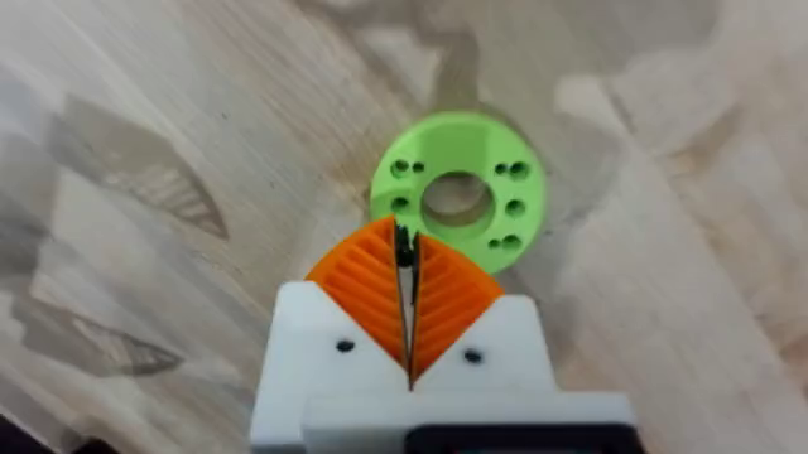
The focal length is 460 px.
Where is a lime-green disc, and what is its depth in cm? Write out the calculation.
Pixel: (458, 143)
Endpoints: (389, 148), (542, 220)
Apparent size = sqrt((542 - 389)**2 + (220 - 148)**2) = 169 px
True size ~ 8.5 cm
Depth = focal length * true size / apparent size = 460 * 8.5 / 169 = 23.1 cm
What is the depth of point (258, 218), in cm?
26.1
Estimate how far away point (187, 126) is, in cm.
24.2
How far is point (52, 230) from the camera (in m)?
0.270
